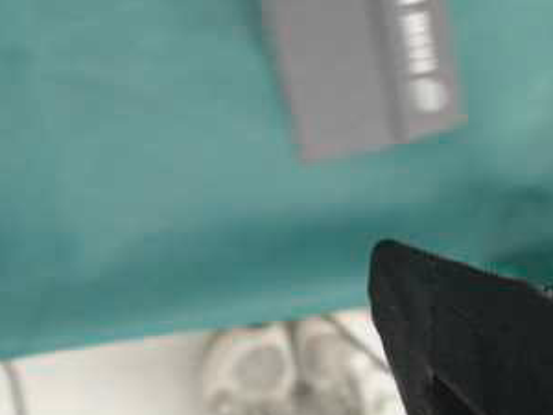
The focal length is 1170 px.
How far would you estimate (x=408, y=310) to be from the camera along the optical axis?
0.147 meters

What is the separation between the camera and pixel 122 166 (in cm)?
46.3

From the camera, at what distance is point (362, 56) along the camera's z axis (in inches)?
14.04

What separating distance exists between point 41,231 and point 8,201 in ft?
0.062

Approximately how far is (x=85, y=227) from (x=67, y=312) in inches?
1.66

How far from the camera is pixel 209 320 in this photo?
0.494m

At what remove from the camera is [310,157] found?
1.217 ft

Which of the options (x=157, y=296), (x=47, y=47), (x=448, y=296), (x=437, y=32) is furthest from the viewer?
(x=157, y=296)

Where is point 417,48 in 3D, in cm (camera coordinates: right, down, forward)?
(4.2, -4.7, 35.8)

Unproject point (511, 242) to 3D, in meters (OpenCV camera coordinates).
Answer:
(0.101, 0.015, 0.518)

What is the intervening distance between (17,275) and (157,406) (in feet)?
0.325

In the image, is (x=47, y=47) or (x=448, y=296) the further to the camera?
(x=47, y=47)

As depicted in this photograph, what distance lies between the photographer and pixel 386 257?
0.517 feet

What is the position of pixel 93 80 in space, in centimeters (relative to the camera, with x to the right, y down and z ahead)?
(-6.9, -4.8, 44.3)

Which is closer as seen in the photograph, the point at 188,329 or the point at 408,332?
the point at 408,332

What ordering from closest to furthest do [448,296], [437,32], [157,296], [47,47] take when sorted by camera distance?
[448,296] → [437,32] → [47,47] → [157,296]

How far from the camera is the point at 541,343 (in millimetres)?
115

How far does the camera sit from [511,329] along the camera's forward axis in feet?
0.394

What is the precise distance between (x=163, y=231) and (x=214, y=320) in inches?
1.79

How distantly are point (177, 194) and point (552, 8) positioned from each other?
16.3 centimetres

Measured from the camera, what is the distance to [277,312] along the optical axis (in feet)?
1.622

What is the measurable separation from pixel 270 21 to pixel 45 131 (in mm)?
137

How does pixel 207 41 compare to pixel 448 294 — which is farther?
pixel 207 41
